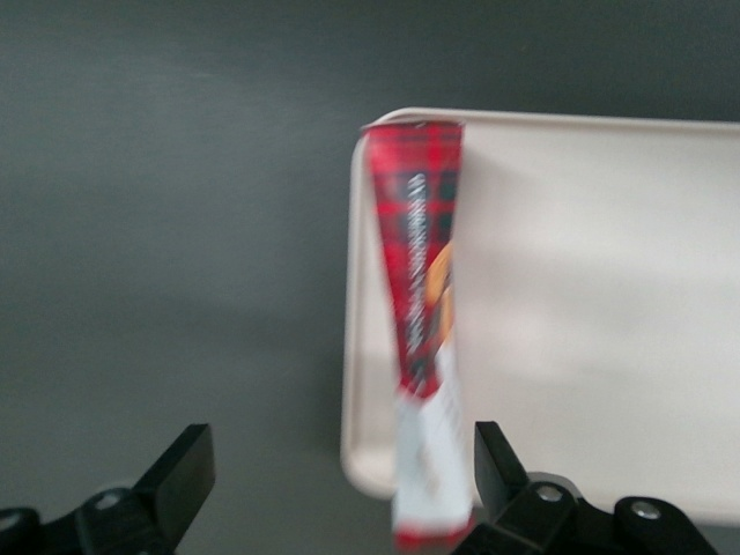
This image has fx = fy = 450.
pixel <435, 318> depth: 211 mm
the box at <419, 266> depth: 204 mm
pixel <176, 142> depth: 289 mm
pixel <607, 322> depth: 301 mm
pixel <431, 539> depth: 226 mm
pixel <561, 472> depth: 324 mm
